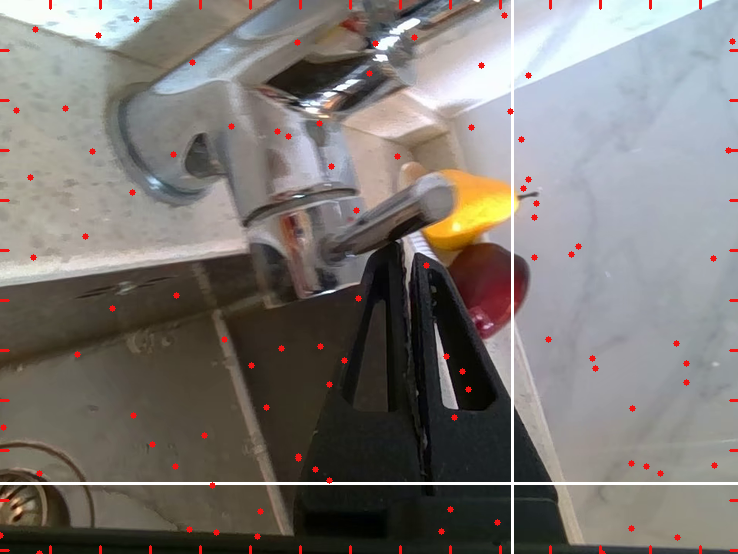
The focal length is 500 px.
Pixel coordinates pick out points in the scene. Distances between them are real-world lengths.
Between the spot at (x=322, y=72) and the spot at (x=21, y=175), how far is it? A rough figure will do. 11 cm
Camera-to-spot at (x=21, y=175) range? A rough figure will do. 16 cm
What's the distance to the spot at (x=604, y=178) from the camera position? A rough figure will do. 48 cm
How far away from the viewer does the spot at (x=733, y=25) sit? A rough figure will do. 43 cm
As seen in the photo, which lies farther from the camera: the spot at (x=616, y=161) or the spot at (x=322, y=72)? the spot at (x=616, y=161)
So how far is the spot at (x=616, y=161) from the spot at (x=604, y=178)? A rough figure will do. 2 cm
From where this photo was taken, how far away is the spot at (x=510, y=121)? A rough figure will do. 50 cm
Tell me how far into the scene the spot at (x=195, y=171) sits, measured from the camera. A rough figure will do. 21 cm
